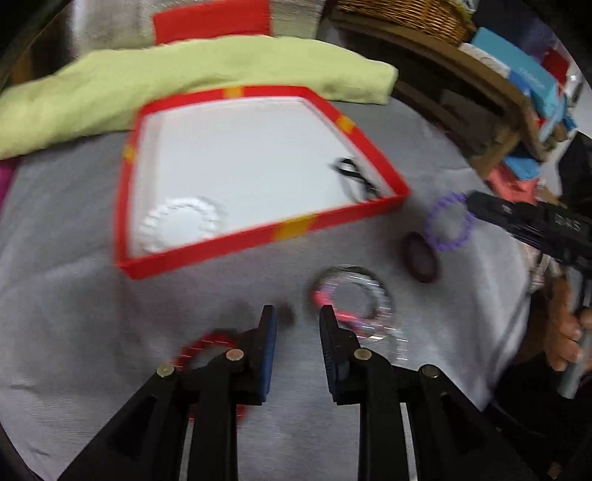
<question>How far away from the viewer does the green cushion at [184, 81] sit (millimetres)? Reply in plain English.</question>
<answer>The estimated depth of the green cushion at [184, 81] from the camera is 221 millimetres.</answer>
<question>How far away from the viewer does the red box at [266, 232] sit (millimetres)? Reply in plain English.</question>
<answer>The estimated depth of the red box at [266, 232] from the camera is 162 millimetres.</answer>
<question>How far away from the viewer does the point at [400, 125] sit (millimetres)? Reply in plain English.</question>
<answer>The estimated depth of the point at [400, 125] from the camera is 376 millimetres.</answer>
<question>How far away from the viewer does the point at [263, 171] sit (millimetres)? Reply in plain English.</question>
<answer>The estimated depth of the point at [263, 171] from the camera is 214 millimetres.</answer>
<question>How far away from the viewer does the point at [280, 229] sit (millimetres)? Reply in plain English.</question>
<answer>The estimated depth of the point at [280, 229] from the camera is 165 millimetres.</answer>
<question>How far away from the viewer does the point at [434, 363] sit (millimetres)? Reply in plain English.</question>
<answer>The estimated depth of the point at [434, 363] from the camera is 153 millimetres.</answer>
